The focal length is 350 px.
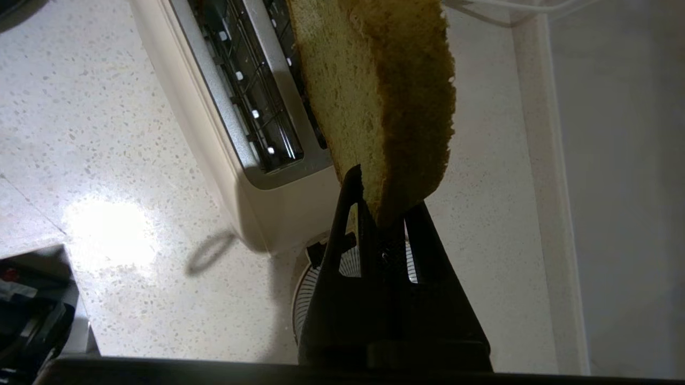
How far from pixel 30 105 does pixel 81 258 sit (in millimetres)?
140

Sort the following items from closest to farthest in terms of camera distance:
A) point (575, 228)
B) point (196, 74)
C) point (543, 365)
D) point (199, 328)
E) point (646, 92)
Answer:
point (196, 74) → point (199, 328) → point (646, 92) → point (575, 228) → point (543, 365)

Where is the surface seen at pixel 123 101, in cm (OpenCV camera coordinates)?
(-20.7, -8.5, 32.1)

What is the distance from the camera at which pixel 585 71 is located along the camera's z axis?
1.479 feet

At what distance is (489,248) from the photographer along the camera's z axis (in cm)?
50.6

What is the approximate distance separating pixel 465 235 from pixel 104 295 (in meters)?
0.435

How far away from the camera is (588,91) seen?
45.4 cm

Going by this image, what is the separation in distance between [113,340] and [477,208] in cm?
46.2

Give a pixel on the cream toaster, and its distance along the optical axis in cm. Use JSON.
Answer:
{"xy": [236, 122], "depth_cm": 20.8}

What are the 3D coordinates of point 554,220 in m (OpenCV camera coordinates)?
(0.324, 0.043, 0.525)

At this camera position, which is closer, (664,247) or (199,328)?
(199,328)

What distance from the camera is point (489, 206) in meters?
0.503

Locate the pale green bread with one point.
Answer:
(369, 90)

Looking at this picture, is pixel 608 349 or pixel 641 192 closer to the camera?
pixel 641 192

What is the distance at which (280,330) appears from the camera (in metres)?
0.389

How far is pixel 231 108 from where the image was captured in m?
0.207

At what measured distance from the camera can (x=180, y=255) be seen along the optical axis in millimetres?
347

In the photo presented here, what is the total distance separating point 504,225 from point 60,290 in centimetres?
54.3

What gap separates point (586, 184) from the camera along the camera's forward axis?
483mm
